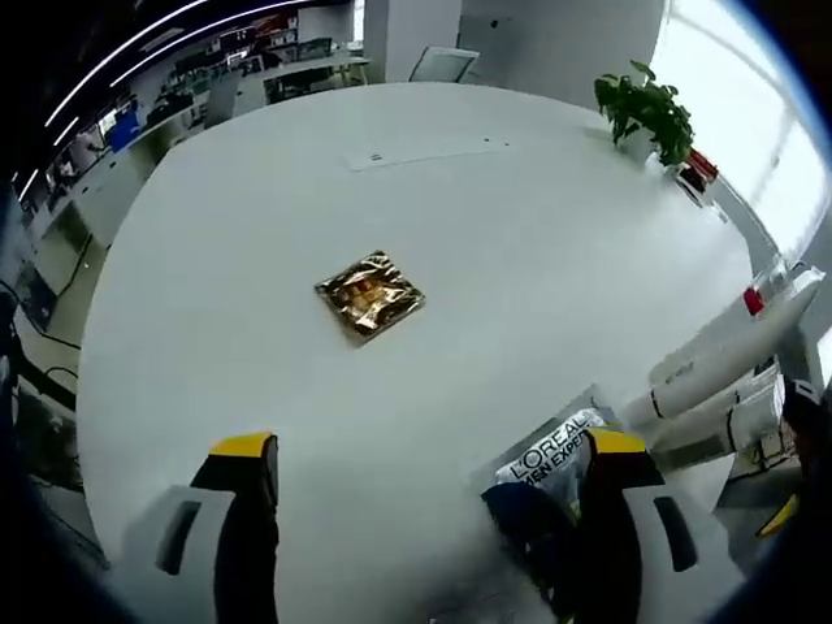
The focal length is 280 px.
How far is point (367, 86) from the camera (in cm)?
61.8
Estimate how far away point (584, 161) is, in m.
0.418
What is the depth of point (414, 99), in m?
0.524
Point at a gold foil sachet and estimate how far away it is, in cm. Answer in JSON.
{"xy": [371, 295], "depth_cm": 20.3}
